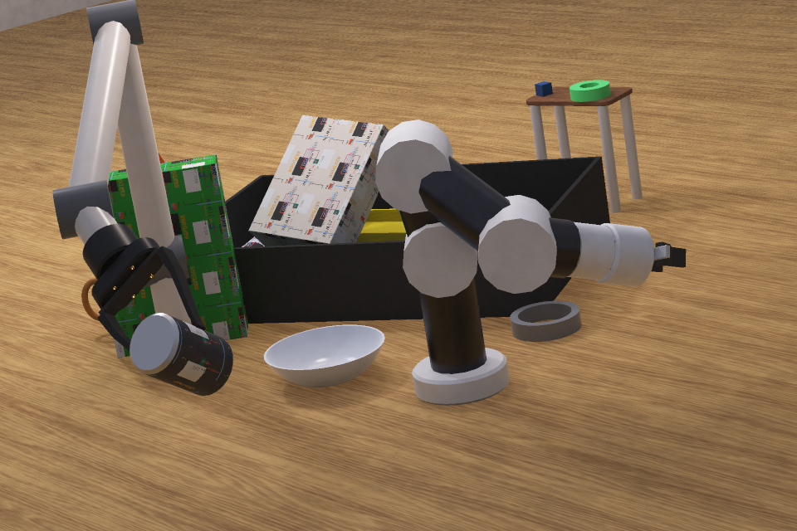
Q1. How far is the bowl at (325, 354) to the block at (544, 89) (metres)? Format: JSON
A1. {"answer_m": 0.75}

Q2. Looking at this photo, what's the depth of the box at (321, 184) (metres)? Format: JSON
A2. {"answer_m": 3.11}

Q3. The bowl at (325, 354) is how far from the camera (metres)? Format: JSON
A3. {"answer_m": 2.86}

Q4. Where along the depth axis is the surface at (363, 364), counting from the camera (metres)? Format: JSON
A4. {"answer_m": 2.75}

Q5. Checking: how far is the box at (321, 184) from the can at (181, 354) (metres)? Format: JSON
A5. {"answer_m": 0.81}

